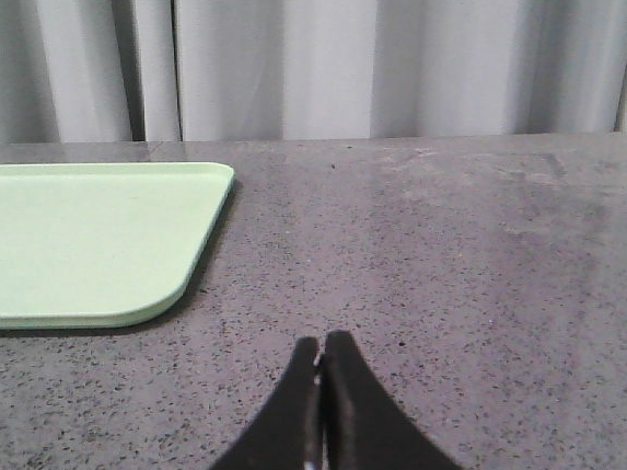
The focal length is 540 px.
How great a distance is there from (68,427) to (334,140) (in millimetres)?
474

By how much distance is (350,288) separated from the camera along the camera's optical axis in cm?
32.5

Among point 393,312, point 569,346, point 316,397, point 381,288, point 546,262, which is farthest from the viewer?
point 546,262

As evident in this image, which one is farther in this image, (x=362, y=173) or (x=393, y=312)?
(x=362, y=173)

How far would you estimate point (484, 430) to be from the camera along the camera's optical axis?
222 mm

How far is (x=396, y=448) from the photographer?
7.1cm

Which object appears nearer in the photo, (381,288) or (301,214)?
(381,288)

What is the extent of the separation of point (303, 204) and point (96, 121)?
336mm

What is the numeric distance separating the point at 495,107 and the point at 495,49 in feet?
0.217

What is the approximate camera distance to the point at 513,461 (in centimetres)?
20.7

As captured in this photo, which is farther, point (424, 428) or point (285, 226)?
point (285, 226)

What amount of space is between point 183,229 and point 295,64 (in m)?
0.308

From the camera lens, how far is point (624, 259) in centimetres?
35.1

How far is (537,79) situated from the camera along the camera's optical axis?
63.6 centimetres

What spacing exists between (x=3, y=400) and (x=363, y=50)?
0.502 m

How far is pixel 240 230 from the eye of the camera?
40.8 centimetres

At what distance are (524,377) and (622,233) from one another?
7.71 inches

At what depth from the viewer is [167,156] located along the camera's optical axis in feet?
1.945

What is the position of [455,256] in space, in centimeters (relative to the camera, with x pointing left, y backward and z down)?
(-9.5, -36.0, 1.5)

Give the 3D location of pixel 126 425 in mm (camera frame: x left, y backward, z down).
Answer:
(78, -229, 79)

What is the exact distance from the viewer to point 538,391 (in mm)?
241

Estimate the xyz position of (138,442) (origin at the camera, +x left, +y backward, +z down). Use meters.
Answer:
(0.070, -0.220, 0.083)

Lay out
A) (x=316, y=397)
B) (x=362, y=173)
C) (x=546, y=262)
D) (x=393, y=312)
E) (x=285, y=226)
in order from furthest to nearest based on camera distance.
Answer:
(x=362, y=173)
(x=285, y=226)
(x=546, y=262)
(x=393, y=312)
(x=316, y=397)
